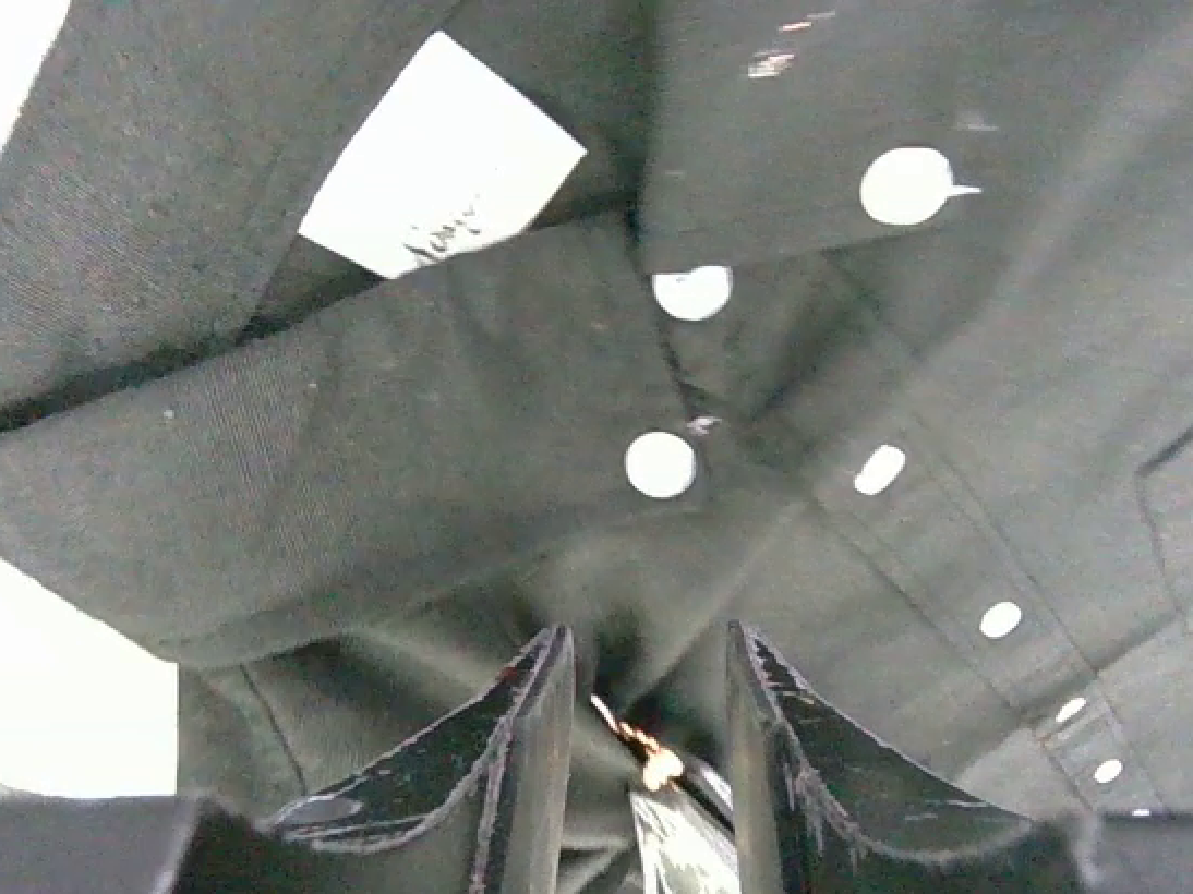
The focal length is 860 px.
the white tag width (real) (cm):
2.3
